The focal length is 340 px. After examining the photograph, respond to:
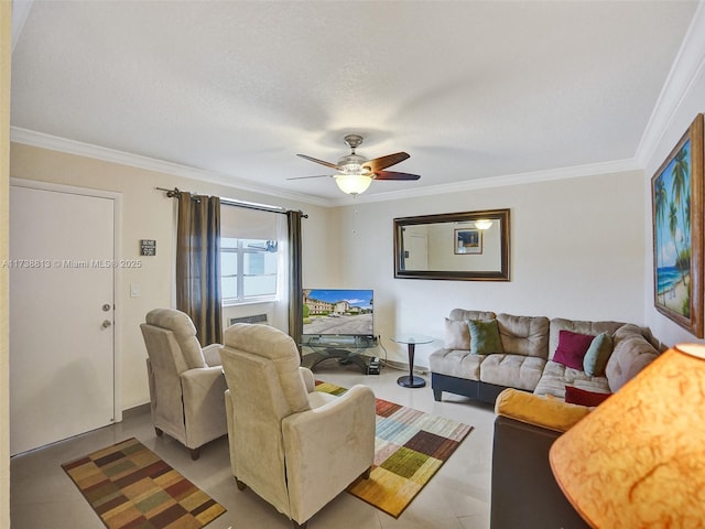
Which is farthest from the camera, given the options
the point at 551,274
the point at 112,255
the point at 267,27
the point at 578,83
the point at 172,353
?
the point at 551,274

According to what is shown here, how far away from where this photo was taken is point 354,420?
2.18 m

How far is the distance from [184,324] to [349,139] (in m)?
1.98

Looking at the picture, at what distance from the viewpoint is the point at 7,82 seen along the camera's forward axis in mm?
487

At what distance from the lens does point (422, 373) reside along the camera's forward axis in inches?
189

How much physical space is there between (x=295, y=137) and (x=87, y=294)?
236 centimetres

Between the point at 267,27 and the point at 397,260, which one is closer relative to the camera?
the point at 267,27

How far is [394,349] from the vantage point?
16.8 feet

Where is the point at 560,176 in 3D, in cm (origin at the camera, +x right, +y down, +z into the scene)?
(234, -99, 385)

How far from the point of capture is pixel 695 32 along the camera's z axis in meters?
1.54

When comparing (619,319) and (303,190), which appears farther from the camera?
(303,190)

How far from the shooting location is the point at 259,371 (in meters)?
1.89

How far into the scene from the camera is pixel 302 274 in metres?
5.25

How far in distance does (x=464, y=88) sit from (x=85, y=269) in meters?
3.44

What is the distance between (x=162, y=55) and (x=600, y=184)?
4.10m

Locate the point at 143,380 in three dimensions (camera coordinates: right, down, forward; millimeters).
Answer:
(-2118, 1179, 3475)

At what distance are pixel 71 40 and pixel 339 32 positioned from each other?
1.30 meters

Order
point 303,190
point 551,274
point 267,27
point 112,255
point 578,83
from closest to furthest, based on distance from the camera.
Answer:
1. point 267,27
2. point 578,83
3. point 112,255
4. point 551,274
5. point 303,190

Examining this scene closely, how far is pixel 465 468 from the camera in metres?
2.56

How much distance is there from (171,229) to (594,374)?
4.38 m

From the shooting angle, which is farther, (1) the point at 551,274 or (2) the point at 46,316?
(1) the point at 551,274

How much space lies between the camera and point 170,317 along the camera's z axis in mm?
2695

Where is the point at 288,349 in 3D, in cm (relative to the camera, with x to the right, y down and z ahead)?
(-36, 48, 191)
